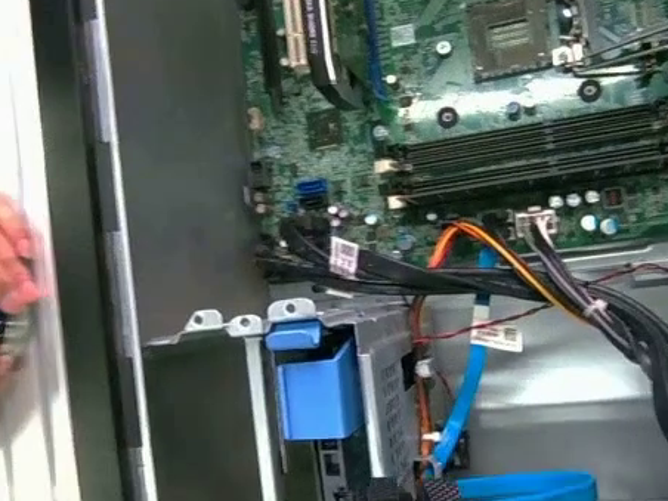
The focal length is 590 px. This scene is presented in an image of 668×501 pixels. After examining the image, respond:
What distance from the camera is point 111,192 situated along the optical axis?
0.214 meters

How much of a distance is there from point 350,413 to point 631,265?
0.606 feet

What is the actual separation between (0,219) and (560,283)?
38.2 centimetres

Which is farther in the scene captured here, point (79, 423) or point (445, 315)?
point (445, 315)

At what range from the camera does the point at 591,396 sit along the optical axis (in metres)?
0.311

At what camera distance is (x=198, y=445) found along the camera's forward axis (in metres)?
0.266

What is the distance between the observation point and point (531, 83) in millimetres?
312

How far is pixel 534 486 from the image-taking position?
188 millimetres

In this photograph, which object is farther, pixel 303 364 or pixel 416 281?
pixel 416 281

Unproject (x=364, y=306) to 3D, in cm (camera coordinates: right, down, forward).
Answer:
(1.4, 2.5, 26.2)

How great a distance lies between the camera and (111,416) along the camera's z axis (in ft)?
0.666

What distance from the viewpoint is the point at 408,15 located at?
33.6cm

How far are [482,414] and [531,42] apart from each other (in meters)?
0.208

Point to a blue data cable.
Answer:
(523,492)

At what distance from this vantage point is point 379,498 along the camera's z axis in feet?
0.471

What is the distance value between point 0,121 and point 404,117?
316mm

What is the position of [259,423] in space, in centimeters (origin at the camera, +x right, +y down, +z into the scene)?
(-2.6, 6.1, 20.5)

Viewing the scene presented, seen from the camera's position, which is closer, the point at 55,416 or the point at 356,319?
the point at 356,319
